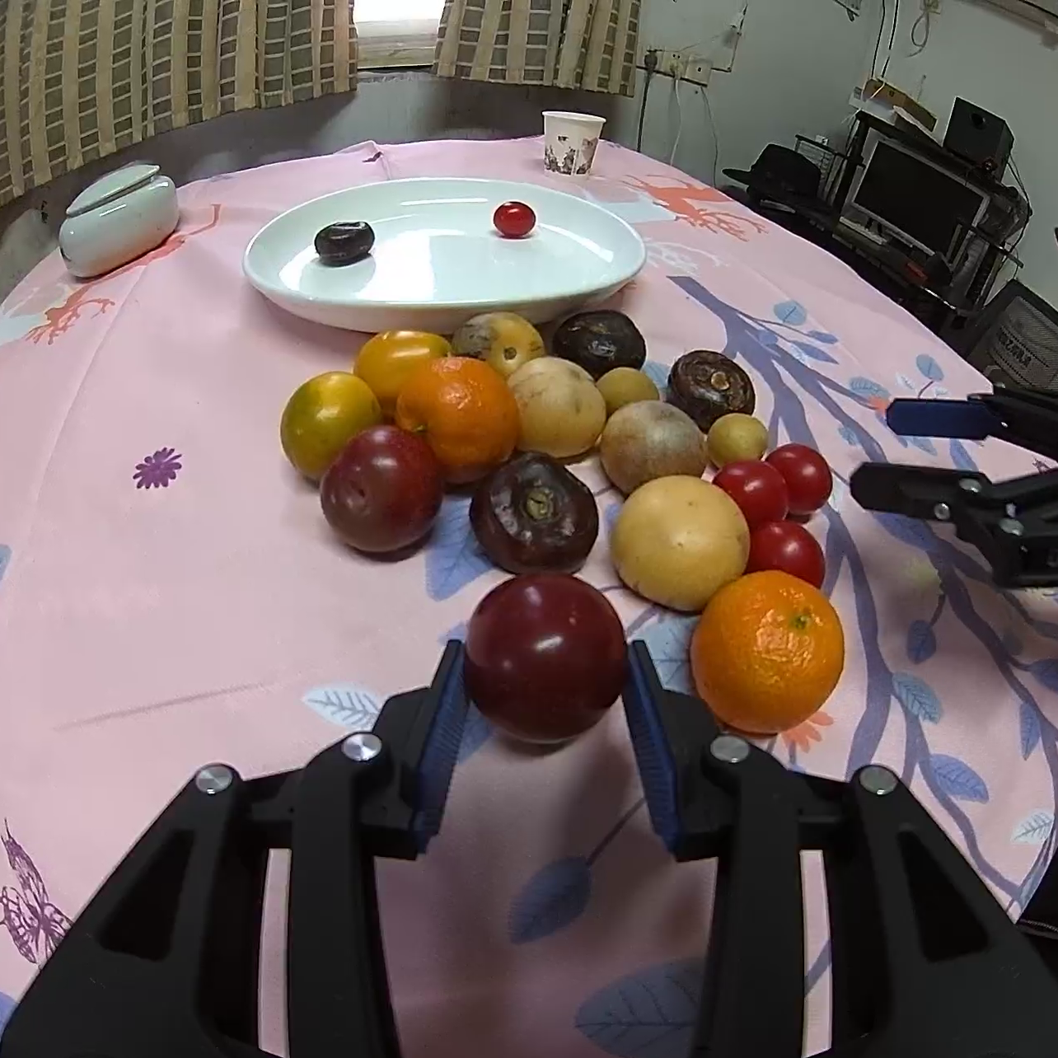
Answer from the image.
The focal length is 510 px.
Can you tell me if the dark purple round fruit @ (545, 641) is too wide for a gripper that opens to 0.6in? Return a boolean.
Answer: true
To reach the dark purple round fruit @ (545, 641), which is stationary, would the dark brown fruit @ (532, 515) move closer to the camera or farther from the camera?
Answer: closer
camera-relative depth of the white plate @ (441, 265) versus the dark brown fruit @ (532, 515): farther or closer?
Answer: farther
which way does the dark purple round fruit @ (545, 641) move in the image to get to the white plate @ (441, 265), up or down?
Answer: up
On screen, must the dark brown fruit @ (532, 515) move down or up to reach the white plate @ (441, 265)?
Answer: up
